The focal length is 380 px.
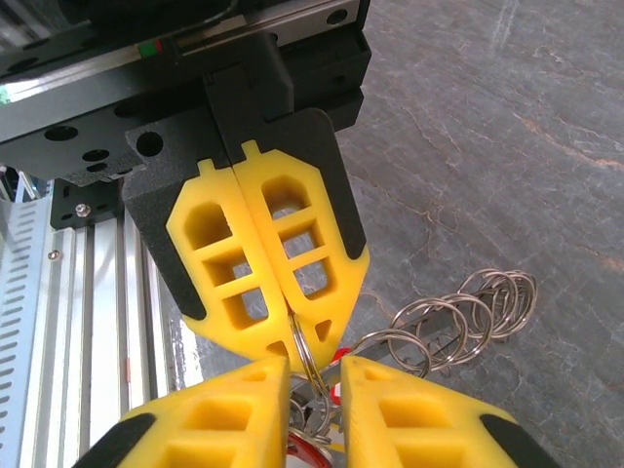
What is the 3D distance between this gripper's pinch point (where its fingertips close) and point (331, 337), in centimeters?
1.6

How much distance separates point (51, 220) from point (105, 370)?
0.568 feet

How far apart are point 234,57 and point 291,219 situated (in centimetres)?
4.3

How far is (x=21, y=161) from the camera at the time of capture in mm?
95

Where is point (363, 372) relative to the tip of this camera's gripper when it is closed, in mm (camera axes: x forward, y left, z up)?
(-13, -10, 5)

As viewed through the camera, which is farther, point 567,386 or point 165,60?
point 567,386

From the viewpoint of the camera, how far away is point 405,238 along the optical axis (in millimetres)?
335

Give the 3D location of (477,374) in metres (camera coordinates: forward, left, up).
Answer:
(0.269, -0.115, -0.102)

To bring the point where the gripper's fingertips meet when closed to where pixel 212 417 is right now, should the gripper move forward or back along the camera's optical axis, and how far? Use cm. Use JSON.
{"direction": "back", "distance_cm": 2.1}

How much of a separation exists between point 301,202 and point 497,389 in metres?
0.234

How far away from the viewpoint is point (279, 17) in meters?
0.101

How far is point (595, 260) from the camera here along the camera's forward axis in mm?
307

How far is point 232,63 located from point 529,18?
56.0 centimetres

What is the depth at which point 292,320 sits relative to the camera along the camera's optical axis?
0.105m

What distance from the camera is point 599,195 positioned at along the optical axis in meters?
0.340

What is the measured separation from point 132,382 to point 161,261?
0.802 feet

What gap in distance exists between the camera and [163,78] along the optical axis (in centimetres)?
9.1

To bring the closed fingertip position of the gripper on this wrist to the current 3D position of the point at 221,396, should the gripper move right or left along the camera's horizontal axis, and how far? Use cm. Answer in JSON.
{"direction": "left", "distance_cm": 1.8}

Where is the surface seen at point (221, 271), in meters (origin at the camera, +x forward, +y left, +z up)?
(0.105, 0.026, -0.011)

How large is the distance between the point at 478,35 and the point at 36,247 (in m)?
0.564

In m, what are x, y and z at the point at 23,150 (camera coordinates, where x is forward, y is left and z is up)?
(0.092, 0.071, 0.020)

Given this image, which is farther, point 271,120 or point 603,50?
point 603,50

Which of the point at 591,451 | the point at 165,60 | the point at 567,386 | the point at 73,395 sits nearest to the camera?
the point at 165,60

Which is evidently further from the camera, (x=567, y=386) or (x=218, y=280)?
(x=567, y=386)

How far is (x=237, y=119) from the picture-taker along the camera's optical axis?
9.3 cm

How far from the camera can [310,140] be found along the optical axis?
3.84 inches

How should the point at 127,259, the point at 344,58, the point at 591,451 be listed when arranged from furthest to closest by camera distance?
the point at 127,259
the point at 591,451
the point at 344,58
